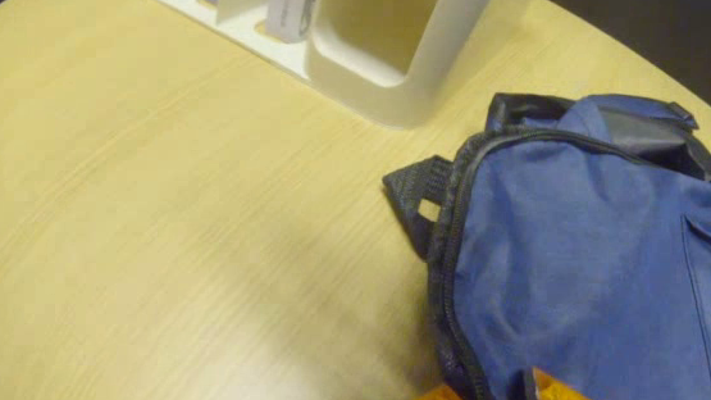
The difference in camera distance, pixel (496, 108) minus pixel (607, 260), is 2.7 in.
From the lens, pixel (429, 144) is about 11.4 in away.
Seen from the camera, pixel (583, 7) lies further off than pixel (163, 158) by about 9.8 in.
As far as I can tell, pixel (167, 167) is 9.9 in from the camera.
